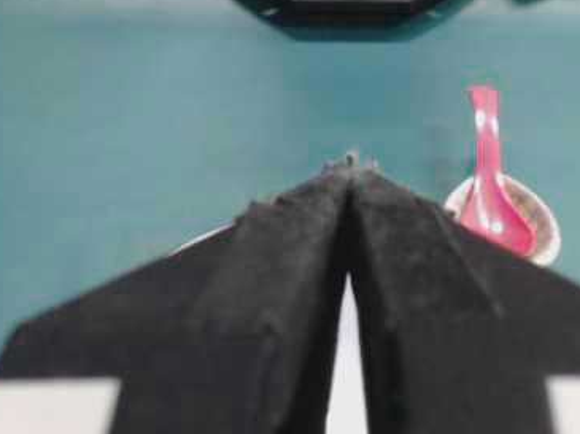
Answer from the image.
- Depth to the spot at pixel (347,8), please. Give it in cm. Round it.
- 74 cm.
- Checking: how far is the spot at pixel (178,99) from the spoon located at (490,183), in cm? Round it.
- 22 cm.
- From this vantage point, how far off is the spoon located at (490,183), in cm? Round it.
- 54 cm.
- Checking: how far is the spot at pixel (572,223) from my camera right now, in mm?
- 545 mm.
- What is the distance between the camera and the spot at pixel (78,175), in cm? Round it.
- 59 cm.
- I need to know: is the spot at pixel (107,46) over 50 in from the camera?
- No.
